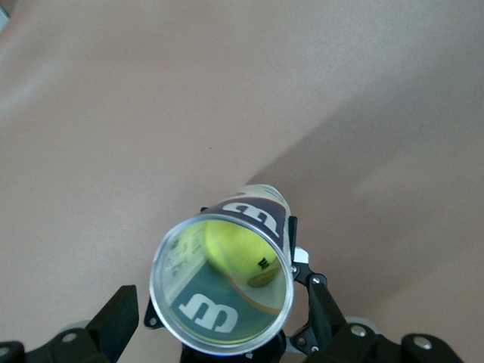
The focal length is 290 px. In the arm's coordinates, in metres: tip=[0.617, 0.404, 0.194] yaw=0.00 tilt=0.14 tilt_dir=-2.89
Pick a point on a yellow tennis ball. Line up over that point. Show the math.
Yellow tennis ball: pixel (237, 246)
Going straight down, the gripper lands at: (238, 253)
Offset right in the image ~ 0.000 m
Offset up in the image ~ 0.006 m
Image right, in the arm's axes = (cos(yaw), sin(yaw)) = (cos(0.00), sin(0.00)) = (1.000, 0.000)
Image up, in the arm's axes = (-sin(yaw), cos(yaw)) = (0.000, 1.000)
Move = offset right * image right + offset up * image up = 0.000 * (1.000, 0.000) + 0.006 * (0.000, 1.000) = (0.000, 0.006) m
New position = tip + move = (0.617, 0.404) + (0.000, 0.006) = (0.617, 0.410) m
Length of the move = sqrt(0.000**2 + 0.006**2) = 0.006 m
Lined up before the move (within 0.02 m)? 0.006 < 0.02, so yes
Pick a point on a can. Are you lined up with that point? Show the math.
Can: pixel (216, 314)
Going straight down, the gripper lands at: (238, 253)
Offset right in the image ~ -0.008 m
Offset up in the image ~ -0.024 m
Image right, in the arm's axes = (cos(yaw), sin(yaw)) = (cos(0.00), sin(0.00)) = (1.000, 0.000)
Image up, in the arm's axes = (-sin(yaw), cos(yaw)) = (0.000, 1.000)
Move = offset right * image right + offset up * image up = -0.008 * (1.000, 0.000) + (-0.024) * (0.000, 1.000) = (-0.008, -0.024) m
New position = tip + move = (0.617, 0.404) + (-0.008, -0.024) = (0.609, 0.380) m
Length of the move = sqrt((-0.008)**2 + (-0.024)**2) = 0.025 m
Lined up (within 0.02 m)? 0.025 >= 0.02, so no
